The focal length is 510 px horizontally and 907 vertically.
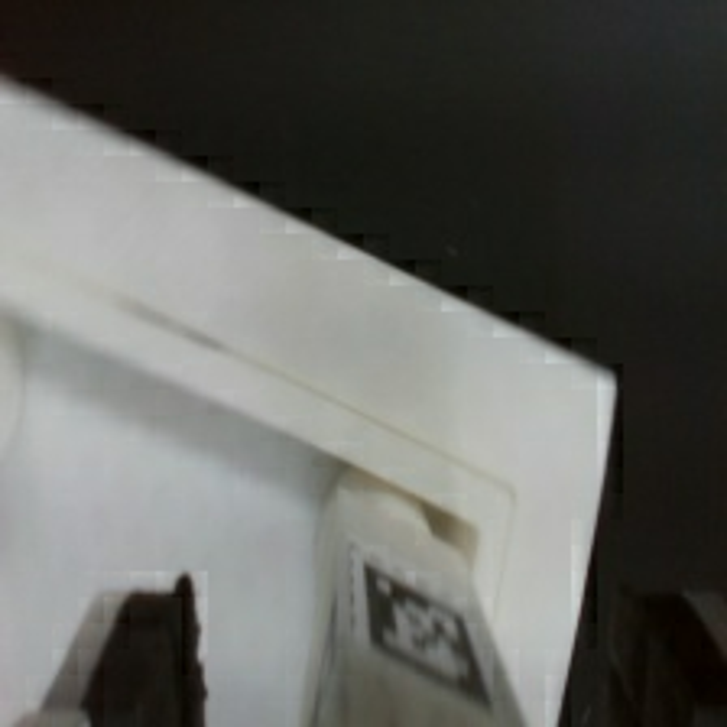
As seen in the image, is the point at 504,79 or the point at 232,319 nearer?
the point at 232,319

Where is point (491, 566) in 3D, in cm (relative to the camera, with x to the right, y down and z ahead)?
(3.0, 2.8, 12.4)

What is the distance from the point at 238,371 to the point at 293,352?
0.041 ft

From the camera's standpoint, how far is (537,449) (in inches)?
4.87

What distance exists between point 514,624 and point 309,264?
7.0 cm

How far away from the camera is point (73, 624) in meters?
0.142

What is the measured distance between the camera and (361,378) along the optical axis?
119mm

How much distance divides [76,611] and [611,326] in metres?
0.159

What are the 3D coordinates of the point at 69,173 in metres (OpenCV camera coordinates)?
(-0.065, -0.022, 0.111)

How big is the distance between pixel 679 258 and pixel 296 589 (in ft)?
0.409

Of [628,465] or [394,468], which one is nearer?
[394,468]

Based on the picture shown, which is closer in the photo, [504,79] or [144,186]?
[144,186]

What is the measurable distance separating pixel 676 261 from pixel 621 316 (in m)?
0.019

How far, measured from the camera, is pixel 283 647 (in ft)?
0.482

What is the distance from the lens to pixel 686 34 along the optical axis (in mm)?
148

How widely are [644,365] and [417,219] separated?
73 millimetres

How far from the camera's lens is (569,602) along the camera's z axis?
0.415 feet

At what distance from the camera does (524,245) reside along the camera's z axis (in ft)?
0.486

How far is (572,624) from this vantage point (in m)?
0.127

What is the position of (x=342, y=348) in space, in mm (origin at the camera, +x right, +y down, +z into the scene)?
(-6, -1, 118)

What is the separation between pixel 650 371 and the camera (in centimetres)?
15.4
